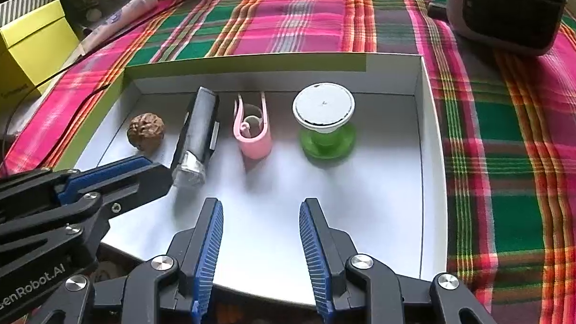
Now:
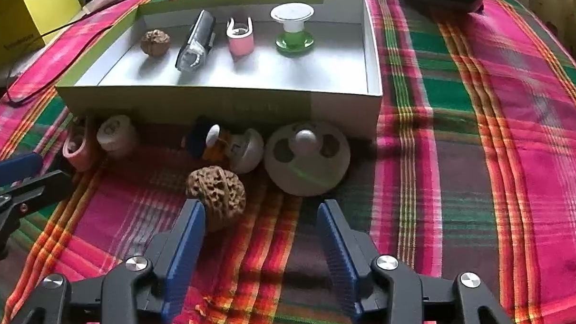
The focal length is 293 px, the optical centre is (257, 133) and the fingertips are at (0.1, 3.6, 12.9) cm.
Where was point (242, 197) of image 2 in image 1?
out of view
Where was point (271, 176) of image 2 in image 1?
out of view
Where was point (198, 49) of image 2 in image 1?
[193, 167]
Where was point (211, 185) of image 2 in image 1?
out of view
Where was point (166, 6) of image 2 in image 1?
[158, 70]
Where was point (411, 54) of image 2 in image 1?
[479, 150]
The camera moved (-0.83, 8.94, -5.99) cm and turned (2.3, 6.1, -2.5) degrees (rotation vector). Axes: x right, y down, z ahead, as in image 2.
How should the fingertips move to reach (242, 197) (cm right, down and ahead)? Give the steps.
Same point in image 1: out of view, so can't triangulate
Depth: about 13.9 cm
Right of the camera = (x - centre x) * depth / focal length = (242 - 257) * 13.9 / 293 = -0.7 cm
Down from the camera = (y - centre y) * depth / focal length = (197 - 133) * 13.9 / 293 = 3.0 cm
Offset = (right, down, depth) - fingertips = (-0.7, 3.0, 13.9) - (0.1, 3.6, 12.9) = (-0.8, -0.6, 1.0) cm
Between the fingers? maybe
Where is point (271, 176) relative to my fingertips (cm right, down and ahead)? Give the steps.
Same point in image 1: out of view, so can't triangulate
Depth: about 15.1 cm
Right of the camera = (x - centre x) * depth / focal length = (271 - 257) * 15.1 / 293 = 0.7 cm
Down from the camera = (y - centre y) * depth / focal length = (176 - 133) * 15.1 / 293 = 2.2 cm
Offset = (right, down, depth) - fingertips = (0.7, 2.2, 15.1) - (0.1, 3.6, 12.9) = (0.6, -1.4, 2.2) cm
Between the fingers? no
